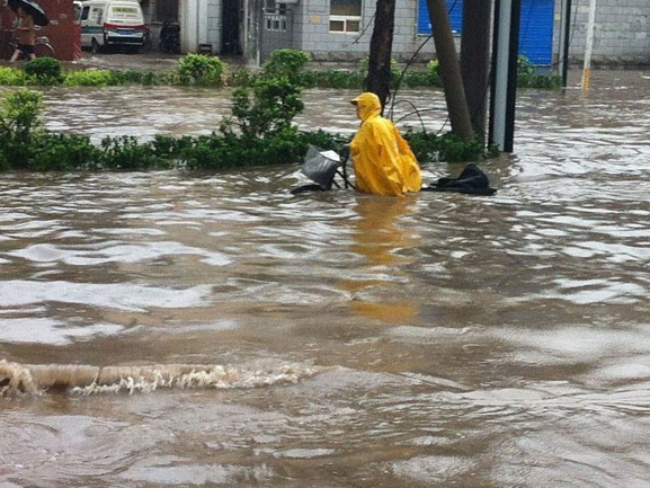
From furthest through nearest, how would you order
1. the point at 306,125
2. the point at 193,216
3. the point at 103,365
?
the point at 306,125 > the point at 193,216 > the point at 103,365

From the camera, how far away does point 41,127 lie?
15.2 meters

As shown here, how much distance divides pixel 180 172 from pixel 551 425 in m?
8.94

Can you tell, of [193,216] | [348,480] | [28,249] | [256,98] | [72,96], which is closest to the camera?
[348,480]

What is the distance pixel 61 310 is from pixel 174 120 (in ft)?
41.9

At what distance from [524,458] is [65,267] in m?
4.52

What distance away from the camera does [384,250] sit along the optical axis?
958cm

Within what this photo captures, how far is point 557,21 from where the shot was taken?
3916cm

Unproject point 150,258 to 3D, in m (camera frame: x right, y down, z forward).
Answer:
(-1.31, 0.11, 8.94)

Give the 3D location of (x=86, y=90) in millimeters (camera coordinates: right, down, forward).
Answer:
(-4999, -3207, 24920)

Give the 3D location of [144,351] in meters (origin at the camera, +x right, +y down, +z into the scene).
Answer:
(-0.98, 0.58, 6.50)

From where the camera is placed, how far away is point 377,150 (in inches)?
482

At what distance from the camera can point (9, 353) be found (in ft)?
20.8

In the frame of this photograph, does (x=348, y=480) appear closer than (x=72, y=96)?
Yes

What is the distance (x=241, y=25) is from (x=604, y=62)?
12.7 meters

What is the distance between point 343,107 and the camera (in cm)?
2302

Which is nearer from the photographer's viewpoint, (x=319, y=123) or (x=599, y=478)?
(x=599, y=478)

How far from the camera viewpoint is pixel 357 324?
7207 millimetres

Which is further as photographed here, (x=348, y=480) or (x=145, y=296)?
(x=145, y=296)

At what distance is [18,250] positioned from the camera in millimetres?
9179

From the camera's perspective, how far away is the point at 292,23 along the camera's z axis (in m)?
38.7

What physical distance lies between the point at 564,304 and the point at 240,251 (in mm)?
2704

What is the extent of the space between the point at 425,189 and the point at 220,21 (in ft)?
97.4
